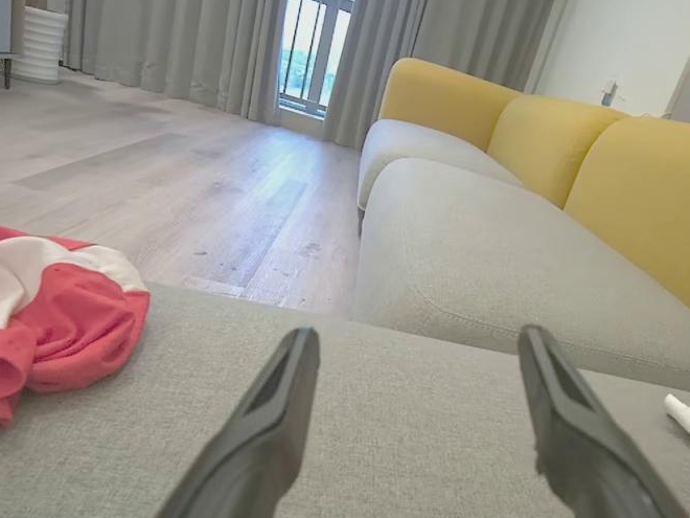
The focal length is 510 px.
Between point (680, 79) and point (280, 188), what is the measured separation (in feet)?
5.087

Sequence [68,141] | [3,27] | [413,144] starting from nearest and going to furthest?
[413,144] < [68,141] < [3,27]

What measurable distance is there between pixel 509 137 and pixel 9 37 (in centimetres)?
230.2

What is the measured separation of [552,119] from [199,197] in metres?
1.312

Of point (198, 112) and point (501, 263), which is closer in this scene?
point (501, 263)

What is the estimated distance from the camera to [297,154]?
9.697 ft

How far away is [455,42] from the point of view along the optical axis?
11.251 feet

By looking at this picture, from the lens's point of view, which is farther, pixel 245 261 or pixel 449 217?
pixel 245 261

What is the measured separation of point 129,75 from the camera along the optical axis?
360.1 cm

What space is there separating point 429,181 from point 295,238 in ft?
1.959

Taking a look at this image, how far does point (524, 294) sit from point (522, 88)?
3257mm

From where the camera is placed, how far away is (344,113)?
3.608 m

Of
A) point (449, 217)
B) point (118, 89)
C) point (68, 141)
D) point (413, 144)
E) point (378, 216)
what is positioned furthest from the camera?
point (118, 89)

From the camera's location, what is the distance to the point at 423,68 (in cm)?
272.2

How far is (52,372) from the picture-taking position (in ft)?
0.859

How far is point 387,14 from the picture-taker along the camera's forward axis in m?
3.412

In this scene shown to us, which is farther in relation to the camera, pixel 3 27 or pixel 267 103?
pixel 267 103

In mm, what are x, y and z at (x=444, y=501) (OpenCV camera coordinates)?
(50, 122, 244)

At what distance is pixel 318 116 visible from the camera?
12.195 ft

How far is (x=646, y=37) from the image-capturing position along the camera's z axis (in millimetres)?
1973

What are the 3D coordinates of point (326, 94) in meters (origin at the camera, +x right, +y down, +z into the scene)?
(-0.114, -1.140, 3.721)

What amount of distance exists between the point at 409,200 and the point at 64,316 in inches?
32.87

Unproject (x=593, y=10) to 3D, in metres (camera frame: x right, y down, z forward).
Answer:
(1.296, -1.304, 2.612)
